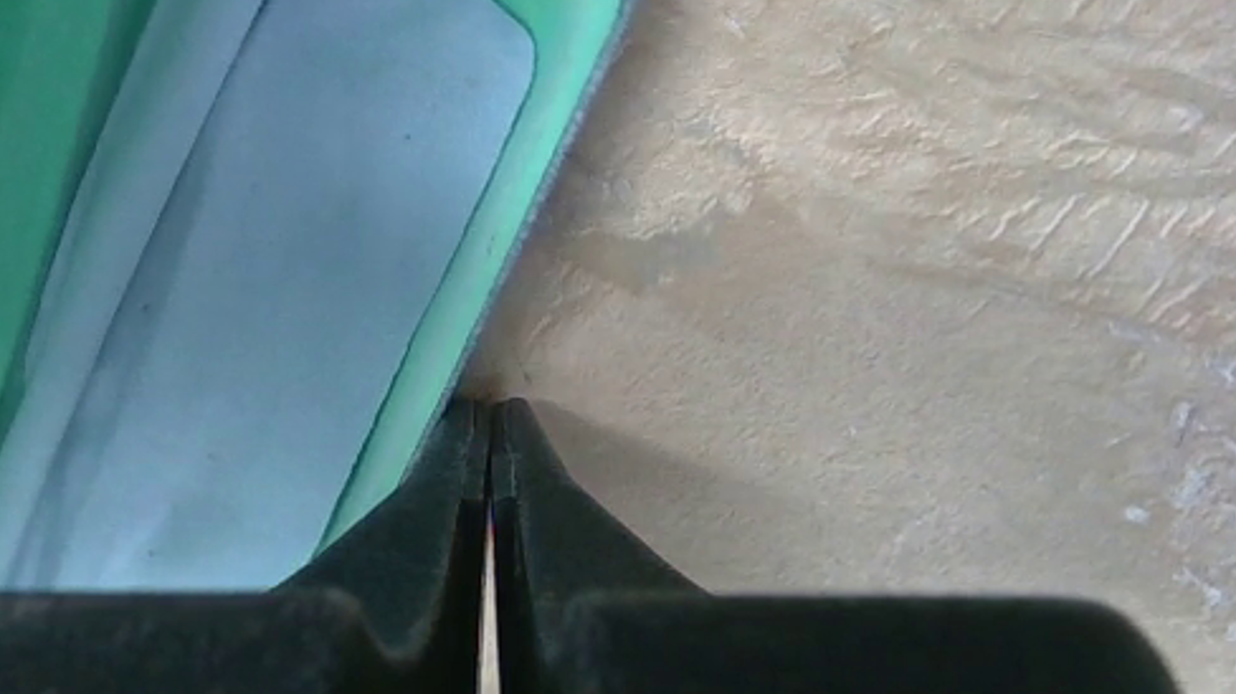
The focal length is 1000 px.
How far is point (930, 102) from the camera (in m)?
0.133
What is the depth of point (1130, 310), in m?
0.137
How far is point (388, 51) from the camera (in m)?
0.137
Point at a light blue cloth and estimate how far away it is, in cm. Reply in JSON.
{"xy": [320, 97], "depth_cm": 13.9}
